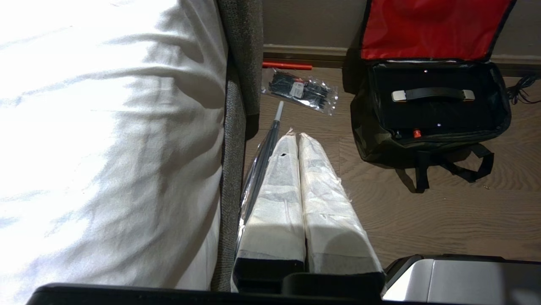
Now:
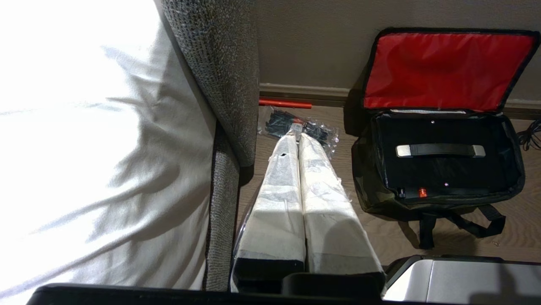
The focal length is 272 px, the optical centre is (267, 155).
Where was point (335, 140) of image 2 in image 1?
[335, 97]
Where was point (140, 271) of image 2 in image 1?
[178, 110]
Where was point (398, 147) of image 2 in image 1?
[394, 93]
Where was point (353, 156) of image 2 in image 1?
[352, 111]
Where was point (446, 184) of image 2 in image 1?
[439, 124]
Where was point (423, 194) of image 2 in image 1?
[418, 134]
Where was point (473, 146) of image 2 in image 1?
[463, 91]
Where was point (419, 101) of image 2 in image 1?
[413, 52]
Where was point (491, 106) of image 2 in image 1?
[479, 55]
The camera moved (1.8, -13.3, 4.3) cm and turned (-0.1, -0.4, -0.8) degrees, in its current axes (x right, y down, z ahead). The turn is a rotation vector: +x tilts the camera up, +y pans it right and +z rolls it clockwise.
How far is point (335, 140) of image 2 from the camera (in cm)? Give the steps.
Match in image 1: (335, 97)
Lens distortion: small
Corrected for the turn = (335, 97) rotated by (0.1, 0.4, 0.8) degrees = (338, 97)
Shift in y = 97 - 140 = -43 px
Pixels from centre = 97 - 155 = -58 px
Depth = (focal length * move down - pixels from centre * move ahead) / shift = (272 * (-13.3) - (-58) * 4.3) / (-43) = (-3617.6 - (-249.4)) / (-43) = -3368.2 / (-43) = 78.3 cm
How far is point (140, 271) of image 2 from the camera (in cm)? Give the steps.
Match in image 1: (178, 110)
Lens distortion: small
Corrected for the turn = (178, 110) rotated by (0.1, 0.4, 0.8) degrees = (181, 108)
Shift in y = 108 - 271 = -163 px
Pixels from centre = 108 - 155 = -47 px
Depth = (focal length * move down - pixels from centre * move ahead) / shift = (272 * (-13.3) - (-47) * 4.3) / (-163) = (-3617.6 - (-202.1)) / (-163) = -3415.5 / (-163) = 21.0 cm
